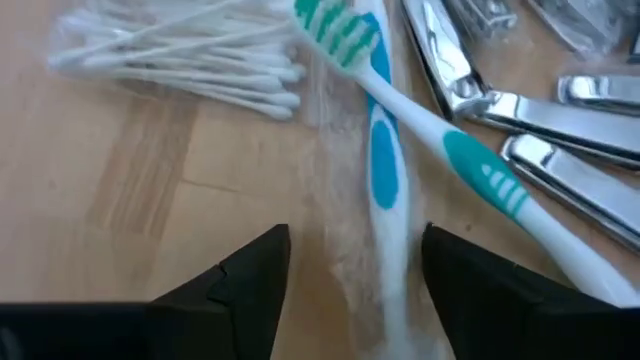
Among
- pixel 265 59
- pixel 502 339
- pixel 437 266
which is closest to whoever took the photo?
pixel 502 339

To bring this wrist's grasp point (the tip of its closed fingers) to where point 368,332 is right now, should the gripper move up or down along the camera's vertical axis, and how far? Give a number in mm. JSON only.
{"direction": "down", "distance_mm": 28}

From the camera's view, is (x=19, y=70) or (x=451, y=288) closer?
(x=451, y=288)

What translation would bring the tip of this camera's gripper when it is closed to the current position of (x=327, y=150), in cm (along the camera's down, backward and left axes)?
(-2.9, -0.1, 0.9)

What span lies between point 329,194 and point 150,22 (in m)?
0.090

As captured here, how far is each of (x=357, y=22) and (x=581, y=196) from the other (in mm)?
90

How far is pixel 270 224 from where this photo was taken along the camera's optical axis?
0.105 metres

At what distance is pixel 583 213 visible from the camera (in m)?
0.102

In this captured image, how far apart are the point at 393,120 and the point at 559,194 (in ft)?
0.192

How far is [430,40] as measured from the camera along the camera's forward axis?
10.9cm

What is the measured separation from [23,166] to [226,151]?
6.8 centimetres

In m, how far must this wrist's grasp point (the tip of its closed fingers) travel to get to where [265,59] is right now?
0.068

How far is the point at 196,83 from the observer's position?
0.111m

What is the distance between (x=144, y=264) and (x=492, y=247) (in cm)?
11.2

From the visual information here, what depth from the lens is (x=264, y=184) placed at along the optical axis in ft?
0.353

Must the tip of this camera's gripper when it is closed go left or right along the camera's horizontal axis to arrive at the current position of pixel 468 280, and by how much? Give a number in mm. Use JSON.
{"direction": "right", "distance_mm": 24}

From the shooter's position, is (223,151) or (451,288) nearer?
(451,288)

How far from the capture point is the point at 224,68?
11.2cm

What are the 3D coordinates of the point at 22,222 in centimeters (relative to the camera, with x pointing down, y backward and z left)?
(1.3, -10.3, 9.7)

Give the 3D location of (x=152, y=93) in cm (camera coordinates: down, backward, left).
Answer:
(-3.1, -11.2, 5.9)

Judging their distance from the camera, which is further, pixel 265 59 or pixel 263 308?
pixel 265 59

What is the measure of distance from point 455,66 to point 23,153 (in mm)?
148

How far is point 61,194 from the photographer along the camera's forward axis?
105mm

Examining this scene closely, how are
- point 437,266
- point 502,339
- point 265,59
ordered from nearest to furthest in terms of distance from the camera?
point 502,339, point 437,266, point 265,59

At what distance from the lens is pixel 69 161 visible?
10.7 cm

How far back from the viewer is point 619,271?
3.94 inches

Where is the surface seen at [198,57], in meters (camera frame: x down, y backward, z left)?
(-0.043, -0.112, 0.043)
